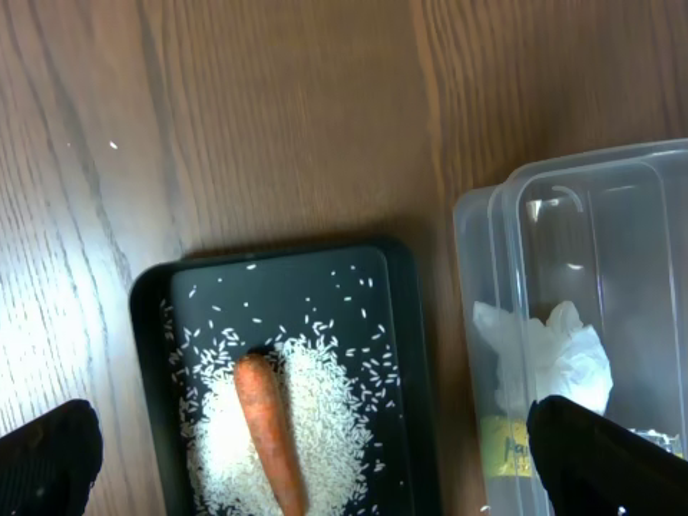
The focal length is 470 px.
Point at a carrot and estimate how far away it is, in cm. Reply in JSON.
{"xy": [255, 381], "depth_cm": 31.8}
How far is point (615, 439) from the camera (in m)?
0.074
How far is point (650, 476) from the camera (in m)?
0.065
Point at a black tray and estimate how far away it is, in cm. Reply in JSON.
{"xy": [287, 277], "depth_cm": 33.8}
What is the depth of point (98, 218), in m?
0.322
